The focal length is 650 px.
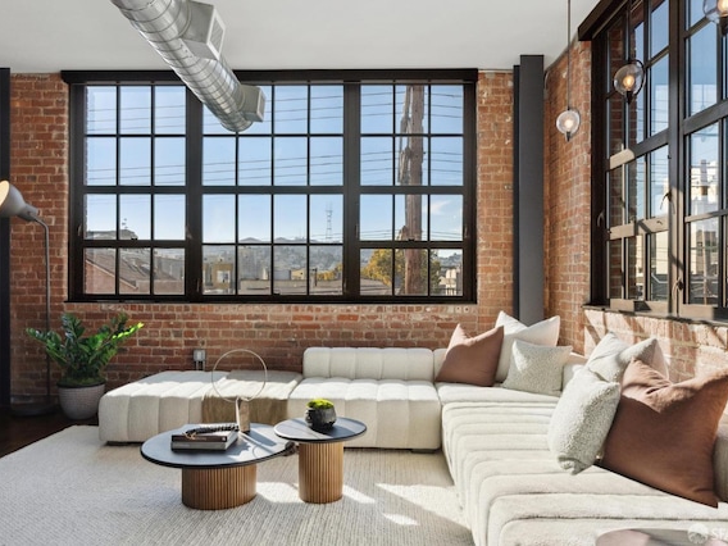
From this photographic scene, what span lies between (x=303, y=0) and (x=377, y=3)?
22.5 inches

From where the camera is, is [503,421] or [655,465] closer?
[655,465]

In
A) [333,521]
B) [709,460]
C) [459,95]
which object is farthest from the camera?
[459,95]

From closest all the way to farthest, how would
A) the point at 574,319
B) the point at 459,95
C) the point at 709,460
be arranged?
the point at 709,460 < the point at 574,319 < the point at 459,95

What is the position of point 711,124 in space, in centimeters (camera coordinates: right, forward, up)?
(197, 369, 84)

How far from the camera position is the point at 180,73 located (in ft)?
16.3

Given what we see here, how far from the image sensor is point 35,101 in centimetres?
673

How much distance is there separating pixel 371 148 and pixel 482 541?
183 inches

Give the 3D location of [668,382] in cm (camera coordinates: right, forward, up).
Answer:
(141, 301, -51)

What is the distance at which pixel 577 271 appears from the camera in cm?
563

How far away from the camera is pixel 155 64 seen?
255 inches

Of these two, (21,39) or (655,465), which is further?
(21,39)

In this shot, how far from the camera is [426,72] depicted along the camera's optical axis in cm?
659

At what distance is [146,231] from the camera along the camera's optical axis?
6777 mm

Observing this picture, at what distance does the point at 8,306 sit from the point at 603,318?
225 inches

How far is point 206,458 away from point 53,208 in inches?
169

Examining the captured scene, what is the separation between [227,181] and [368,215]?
1.50m

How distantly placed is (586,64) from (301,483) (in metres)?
4.12

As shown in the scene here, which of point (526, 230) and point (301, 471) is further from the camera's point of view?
point (526, 230)

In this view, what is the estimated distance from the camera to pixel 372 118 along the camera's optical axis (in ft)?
22.0

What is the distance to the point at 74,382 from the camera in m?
6.09

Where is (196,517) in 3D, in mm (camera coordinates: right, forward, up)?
(-923, 3592, -1347)

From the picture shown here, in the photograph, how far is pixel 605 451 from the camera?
300 centimetres
